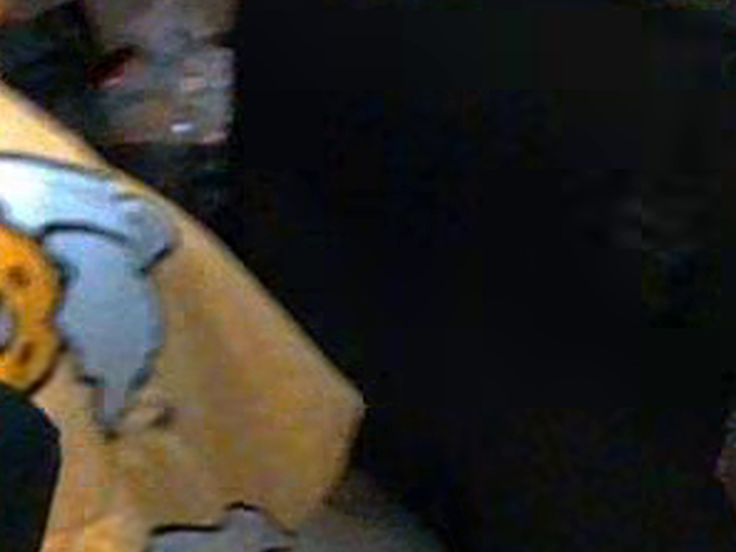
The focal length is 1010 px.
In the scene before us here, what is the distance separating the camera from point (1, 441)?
0.276ft

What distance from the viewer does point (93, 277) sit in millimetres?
509

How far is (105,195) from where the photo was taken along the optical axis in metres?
0.533

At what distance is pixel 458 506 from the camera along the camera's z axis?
0.910m

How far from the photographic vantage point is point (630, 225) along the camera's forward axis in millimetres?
636

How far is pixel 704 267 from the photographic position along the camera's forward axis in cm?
60.5

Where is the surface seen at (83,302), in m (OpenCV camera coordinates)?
(-0.144, 0.014, 0.502)

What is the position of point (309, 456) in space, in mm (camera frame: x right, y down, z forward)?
(-39, 121, 660)

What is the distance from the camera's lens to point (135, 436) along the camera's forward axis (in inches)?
20.97

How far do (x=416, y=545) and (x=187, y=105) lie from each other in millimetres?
519

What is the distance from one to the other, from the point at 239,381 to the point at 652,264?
0.265 meters

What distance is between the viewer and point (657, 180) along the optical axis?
0.611 meters

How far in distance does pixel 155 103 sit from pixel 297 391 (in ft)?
1.850

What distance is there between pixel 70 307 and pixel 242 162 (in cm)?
48.7

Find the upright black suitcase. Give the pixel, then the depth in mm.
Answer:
[650,220], 623 mm
